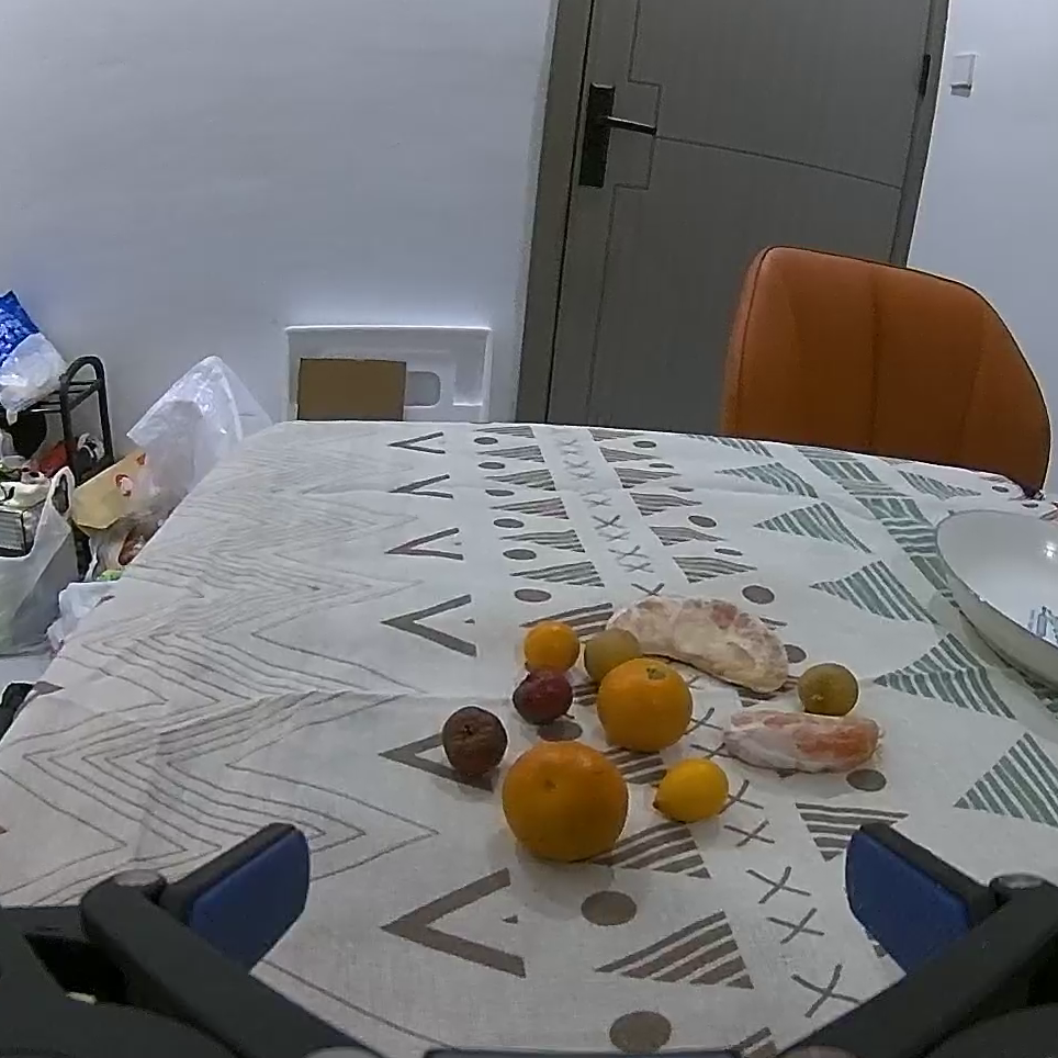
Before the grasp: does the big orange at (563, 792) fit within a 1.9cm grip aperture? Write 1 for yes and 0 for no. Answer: 0
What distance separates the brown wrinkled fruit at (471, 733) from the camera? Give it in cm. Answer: 30.9
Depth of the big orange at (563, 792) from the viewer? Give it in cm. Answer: 26.9
